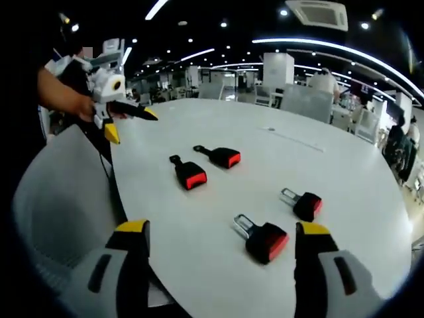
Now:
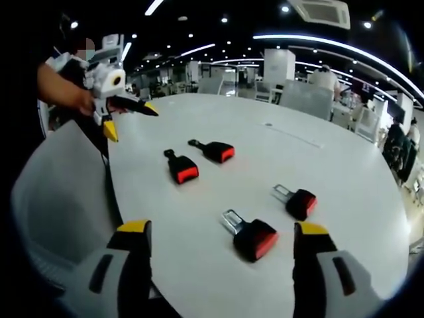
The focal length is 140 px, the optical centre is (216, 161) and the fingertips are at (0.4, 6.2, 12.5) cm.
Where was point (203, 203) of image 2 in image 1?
[212, 208]
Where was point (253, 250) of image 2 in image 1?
[265, 253]
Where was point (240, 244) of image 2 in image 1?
[252, 248]
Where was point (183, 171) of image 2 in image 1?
[192, 177]
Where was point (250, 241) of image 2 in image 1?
[262, 244]
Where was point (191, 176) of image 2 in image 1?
[199, 182]
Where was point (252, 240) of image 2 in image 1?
[264, 243]
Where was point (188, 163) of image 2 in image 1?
[196, 169]
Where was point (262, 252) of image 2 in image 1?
[274, 254]
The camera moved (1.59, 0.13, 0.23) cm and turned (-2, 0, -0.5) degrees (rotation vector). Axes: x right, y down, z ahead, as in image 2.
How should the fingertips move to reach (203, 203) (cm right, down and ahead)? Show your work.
In image 1: (212, 208)
Lens distortion: small
Corrected for the turn = (212, 208) rotated by (2, 0, 0.5) degrees = (212, 203)
Parallax in x = 212 - 203 = 9 px, too small to triangulate
Depth ≈ 23.9 cm
Right of the camera ≈ -2.4 cm
Down from the camera ≈ 7.2 cm
Offset = (right, down, depth) - fingertips = (-2.4, 7.2, 23.9) - (0.4, 6.2, 12.5) = (-2.8, 1.0, 11.4) cm
Between the fingers? no
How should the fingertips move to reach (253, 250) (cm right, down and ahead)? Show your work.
In image 1: (265, 253)
Lens distortion: too large to triangulate
Depth ≈ 13.9 cm
Right of the camera ≈ 4.4 cm
Down from the camera ≈ 10.6 cm
Offset = (right, down, depth) - fingertips = (4.4, 10.6, 13.9) - (0.4, 6.2, 12.5) = (4.0, 4.4, 1.4) cm
Between the fingers? no
